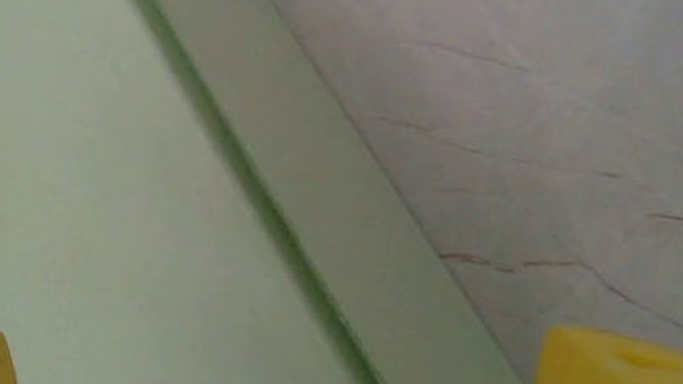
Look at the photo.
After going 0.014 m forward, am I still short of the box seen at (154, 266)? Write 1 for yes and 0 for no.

1

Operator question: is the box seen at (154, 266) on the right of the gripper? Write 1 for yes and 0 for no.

0

